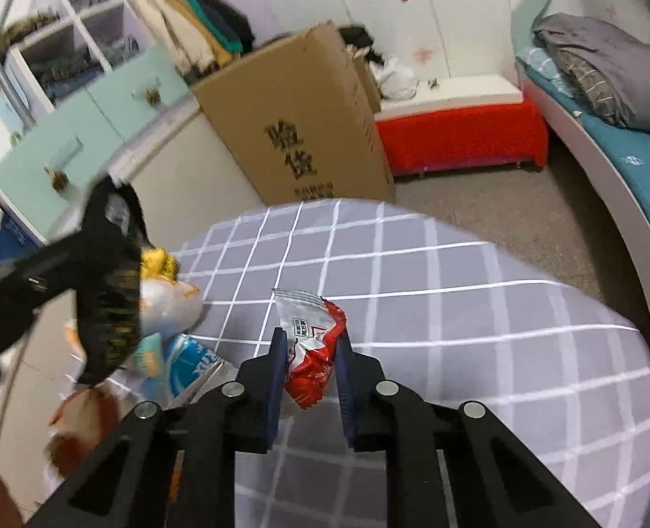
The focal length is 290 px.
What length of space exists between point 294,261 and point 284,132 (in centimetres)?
72.7

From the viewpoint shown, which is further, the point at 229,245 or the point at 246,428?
the point at 229,245

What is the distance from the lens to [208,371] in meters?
0.14

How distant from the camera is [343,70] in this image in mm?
727

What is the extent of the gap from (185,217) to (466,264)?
0.84 m

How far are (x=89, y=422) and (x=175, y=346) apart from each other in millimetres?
100

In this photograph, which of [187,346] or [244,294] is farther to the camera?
[244,294]

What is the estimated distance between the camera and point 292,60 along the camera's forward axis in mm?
619

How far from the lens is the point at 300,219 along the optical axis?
25.0 centimetres

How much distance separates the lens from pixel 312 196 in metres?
1.01

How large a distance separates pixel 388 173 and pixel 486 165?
1.560 feet

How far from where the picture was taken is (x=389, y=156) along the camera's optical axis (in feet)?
3.85

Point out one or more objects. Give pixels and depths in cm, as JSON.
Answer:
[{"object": "blue packet", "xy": [189, 362], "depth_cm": 16.3}, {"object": "cloth", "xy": [470, 311], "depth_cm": 14.3}]

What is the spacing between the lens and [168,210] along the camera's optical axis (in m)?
0.75

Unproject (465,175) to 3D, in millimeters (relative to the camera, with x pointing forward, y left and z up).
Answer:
(1196, -666, 413)

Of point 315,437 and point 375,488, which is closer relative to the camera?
point 375,488

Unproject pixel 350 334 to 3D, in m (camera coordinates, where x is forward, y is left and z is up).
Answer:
(0.163, -0.015, -0.041)

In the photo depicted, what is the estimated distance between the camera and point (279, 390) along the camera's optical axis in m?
0.09
